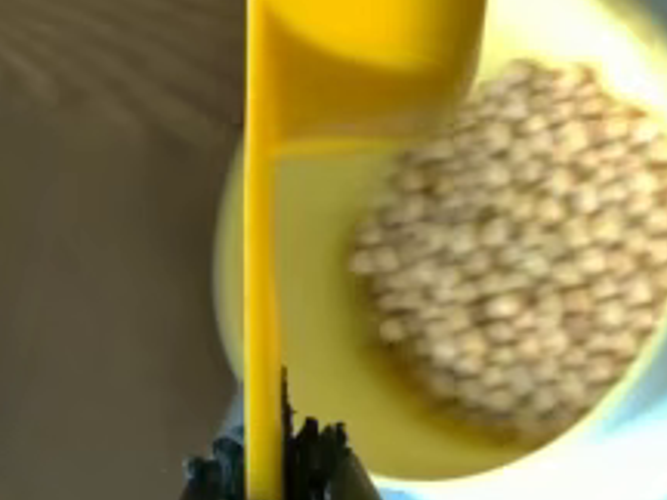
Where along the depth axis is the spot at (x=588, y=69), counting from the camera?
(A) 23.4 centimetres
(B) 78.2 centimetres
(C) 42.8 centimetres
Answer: A
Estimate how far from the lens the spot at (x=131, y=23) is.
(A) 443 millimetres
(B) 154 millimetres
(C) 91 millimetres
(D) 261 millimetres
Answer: A
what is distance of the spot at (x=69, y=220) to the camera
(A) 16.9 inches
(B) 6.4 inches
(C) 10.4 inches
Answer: A
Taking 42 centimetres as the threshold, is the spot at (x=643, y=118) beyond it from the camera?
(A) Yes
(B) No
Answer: B
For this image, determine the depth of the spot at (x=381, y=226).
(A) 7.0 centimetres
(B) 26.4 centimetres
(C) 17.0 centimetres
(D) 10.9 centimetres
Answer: B
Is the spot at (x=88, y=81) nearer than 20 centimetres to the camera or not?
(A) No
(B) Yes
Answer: A
